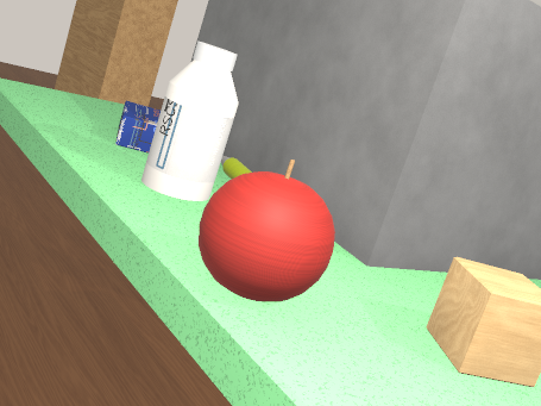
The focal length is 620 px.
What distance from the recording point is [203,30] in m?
0.732

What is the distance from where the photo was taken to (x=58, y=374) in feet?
4.616

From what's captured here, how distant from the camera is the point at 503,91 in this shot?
1.474ft

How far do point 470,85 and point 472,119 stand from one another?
0.028 metres

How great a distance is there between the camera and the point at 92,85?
265.2 centimetres

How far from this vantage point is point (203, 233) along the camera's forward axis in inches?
12.50

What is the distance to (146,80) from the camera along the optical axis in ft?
8.730

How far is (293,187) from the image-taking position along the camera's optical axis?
0.316 m

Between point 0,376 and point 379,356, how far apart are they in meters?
1.228

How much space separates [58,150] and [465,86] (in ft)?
1.017

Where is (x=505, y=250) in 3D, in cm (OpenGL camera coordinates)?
(20.8, -4.3, -52.7)

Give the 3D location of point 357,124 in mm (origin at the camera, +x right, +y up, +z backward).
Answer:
(68, 62, -477)

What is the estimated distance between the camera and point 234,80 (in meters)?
0.654

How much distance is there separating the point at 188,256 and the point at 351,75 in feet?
0.704

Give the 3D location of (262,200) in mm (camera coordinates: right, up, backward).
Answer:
(-4, 1, -305)

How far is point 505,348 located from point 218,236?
0.536ft

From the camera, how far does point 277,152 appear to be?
56.8cm
